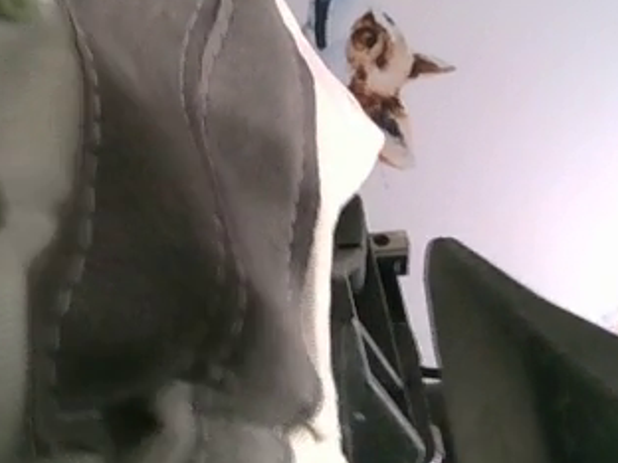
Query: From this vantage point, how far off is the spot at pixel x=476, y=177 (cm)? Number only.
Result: 67.9
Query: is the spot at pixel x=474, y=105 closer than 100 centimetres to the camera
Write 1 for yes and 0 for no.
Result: 1
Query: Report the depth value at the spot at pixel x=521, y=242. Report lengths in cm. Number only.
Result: 68.8
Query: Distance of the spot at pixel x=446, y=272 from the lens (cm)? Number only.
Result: 13.5
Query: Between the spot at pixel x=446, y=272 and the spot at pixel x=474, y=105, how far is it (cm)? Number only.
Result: 55.8
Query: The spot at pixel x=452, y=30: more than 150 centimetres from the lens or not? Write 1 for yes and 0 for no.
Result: 0
